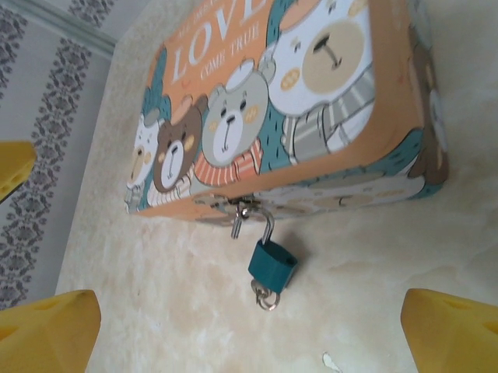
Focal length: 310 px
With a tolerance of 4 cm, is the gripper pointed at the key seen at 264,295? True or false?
False

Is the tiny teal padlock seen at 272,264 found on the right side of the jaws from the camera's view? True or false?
True

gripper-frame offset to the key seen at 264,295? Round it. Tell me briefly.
Go 1 cm right, 7 cm down and 7 cm forward.

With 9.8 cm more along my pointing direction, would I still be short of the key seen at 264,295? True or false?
False

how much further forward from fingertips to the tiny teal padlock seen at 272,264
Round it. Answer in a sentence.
Ignoring sideways offset, the tiny teal padlock seen at 272,264 is ahead of the fingertips along the tool axis by 6 cm.

